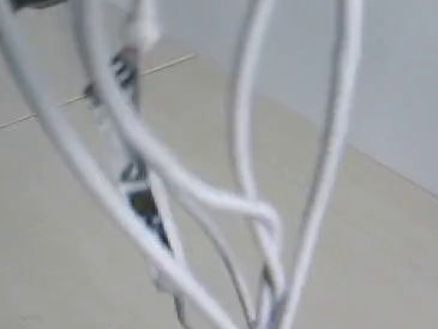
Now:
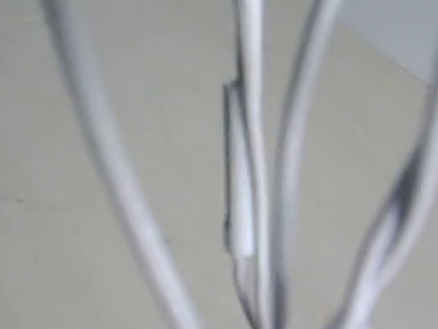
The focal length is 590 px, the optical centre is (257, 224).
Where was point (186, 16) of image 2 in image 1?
[153, 114]
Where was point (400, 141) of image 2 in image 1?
[367, 221]
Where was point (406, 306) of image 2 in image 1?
out of view
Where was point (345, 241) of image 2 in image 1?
[322, 326]
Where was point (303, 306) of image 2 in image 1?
out of view
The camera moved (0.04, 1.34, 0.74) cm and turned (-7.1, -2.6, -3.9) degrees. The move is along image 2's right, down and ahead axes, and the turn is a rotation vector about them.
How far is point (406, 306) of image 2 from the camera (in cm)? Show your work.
Same point in image 1: out of view, so can't triangulate
Estimated depth ≈ 46.8 cm
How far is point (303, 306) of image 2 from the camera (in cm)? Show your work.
Same point in image 1: out of view, so can't triangulate
Estimated depth ≈ 46.4 cm
